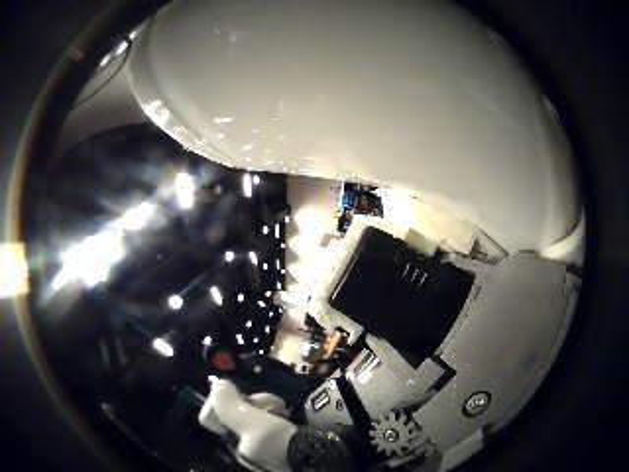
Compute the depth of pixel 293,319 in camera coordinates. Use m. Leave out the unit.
6.222

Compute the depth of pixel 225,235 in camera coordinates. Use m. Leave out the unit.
3.397

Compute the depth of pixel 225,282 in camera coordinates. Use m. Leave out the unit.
3.528

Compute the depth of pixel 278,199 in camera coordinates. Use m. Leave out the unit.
5.682

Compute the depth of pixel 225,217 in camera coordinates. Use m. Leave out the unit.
3.341

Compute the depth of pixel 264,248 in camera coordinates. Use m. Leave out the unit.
5.154

